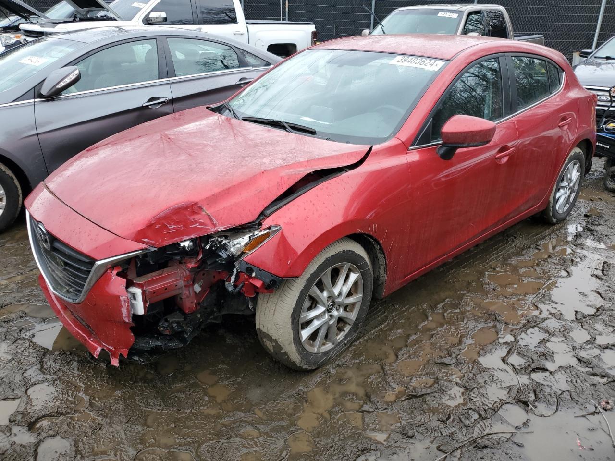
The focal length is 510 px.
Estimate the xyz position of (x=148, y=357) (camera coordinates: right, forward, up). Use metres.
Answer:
(-0.85, 2.70, -0.68)

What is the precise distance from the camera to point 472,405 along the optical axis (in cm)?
266

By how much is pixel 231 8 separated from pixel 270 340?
24.8 ft

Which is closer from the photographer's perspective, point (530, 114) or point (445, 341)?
point (445, 341)

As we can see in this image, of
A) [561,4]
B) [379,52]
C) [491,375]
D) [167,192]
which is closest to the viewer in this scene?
[167,192]

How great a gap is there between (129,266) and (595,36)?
13456 mm

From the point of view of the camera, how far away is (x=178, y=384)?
272 cm

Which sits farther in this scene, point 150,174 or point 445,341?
point 445,341

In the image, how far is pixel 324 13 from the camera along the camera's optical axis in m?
15.8

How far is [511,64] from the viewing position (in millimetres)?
3779

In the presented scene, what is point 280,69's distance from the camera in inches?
153

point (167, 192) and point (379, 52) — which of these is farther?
point (379, 52)

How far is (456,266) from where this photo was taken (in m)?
4.08

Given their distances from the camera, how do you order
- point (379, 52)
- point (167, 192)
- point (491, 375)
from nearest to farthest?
point (167, 192) → point (491, 375) → point (379, 52)

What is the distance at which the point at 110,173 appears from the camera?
8.91 ft

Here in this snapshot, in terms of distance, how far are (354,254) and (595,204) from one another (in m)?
4.13

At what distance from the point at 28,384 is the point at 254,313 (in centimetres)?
124

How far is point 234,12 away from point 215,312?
7366mm

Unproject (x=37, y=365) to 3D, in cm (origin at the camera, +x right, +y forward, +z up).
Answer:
(-150, 281, -75)

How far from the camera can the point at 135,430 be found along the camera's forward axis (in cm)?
241

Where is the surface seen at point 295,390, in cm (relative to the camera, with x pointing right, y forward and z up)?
(-7, 271, -86)

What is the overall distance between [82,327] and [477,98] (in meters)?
2.84

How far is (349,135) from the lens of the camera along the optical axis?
9.95ft
